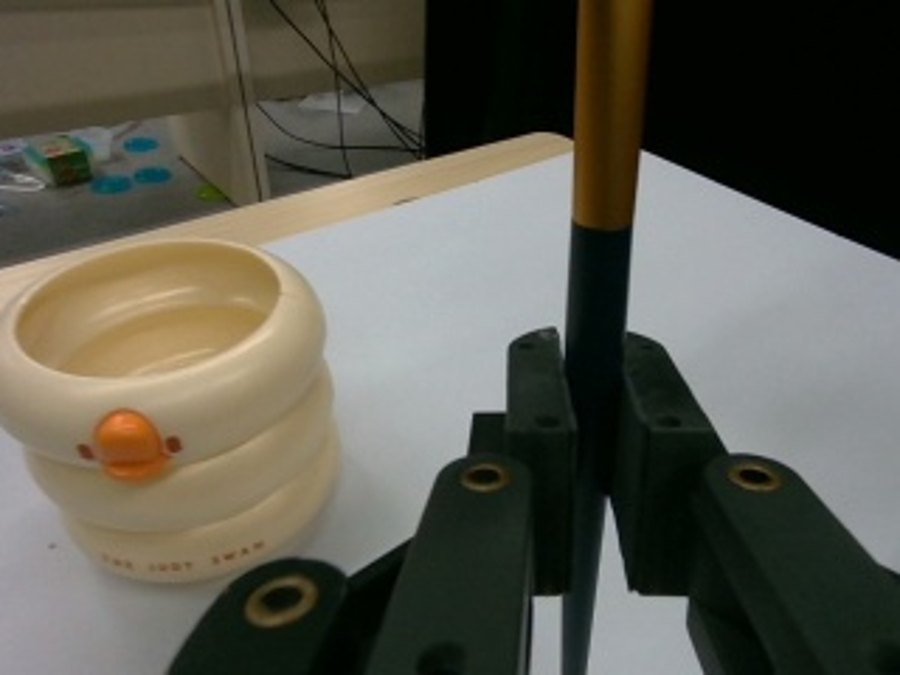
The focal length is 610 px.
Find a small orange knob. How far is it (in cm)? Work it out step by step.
Location: (130, 457)
Edge pixels: (112, 415), (143, 476)
Size in the image = √((143 − 112)² + (476 − 415)²) = 68 px
Actual size ≈ 2.0 cm
Distance from the camera = focal length × actual size ÷ size in the image = 610 × 2.0 ÷ 68 = 17.9 cm
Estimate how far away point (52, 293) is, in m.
0.207
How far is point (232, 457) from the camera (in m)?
0.198
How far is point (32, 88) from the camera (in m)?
1.236
